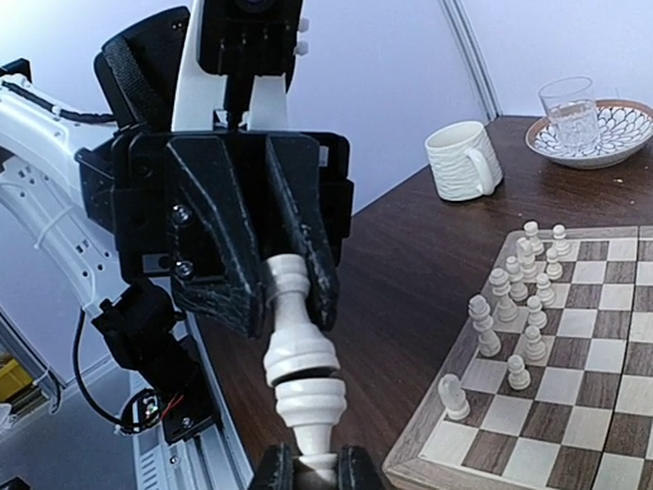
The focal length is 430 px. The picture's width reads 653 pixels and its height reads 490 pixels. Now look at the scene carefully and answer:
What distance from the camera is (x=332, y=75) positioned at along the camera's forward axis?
27.36 inches

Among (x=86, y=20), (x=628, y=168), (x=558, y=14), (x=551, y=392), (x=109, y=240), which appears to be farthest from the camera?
(x=558, y=14)

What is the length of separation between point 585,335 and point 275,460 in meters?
0.289

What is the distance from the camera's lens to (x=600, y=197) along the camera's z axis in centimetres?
44.2

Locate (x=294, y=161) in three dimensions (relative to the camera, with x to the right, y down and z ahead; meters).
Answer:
(-0.011, -0.029, 0.144)

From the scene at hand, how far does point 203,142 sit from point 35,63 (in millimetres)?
559

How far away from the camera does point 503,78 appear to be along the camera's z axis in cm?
77.6

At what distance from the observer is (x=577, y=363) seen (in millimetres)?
265

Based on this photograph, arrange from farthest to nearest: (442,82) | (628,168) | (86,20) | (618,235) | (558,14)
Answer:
(442,82)
(558,14)
(86,20)
(628,168)
(618,235)

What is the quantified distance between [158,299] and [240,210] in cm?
36.6

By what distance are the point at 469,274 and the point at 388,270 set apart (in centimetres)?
11.1

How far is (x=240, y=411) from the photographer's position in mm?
423

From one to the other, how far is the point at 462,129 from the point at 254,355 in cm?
43.2

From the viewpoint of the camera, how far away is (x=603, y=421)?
219 mm

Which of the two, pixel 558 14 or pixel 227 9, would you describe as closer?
pixel 227 9

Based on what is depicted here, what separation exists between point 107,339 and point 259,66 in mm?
379

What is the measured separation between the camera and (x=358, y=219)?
0.694 meters

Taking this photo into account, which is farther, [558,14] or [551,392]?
[558,14]

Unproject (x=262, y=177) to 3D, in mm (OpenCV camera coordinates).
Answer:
(-24, -25, 156)

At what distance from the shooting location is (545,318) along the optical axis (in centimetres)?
30.9

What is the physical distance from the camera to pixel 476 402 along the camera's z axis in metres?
0.285

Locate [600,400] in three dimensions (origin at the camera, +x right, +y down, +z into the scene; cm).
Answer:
(18.2, 10.3, 23.1)

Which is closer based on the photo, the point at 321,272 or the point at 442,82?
the point at 321,272
